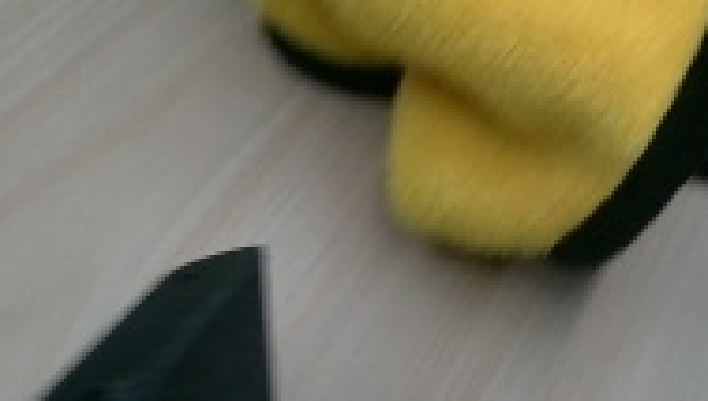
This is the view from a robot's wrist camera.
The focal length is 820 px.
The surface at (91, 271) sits 19.0cm from the camera.
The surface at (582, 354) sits 16.4cm from the camera.
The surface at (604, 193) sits 15.1cm from the camera.
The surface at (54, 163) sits 21.3cm from the camera.
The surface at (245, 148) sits 21.0cm from the camera.
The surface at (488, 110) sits 15.9cm from the camera.
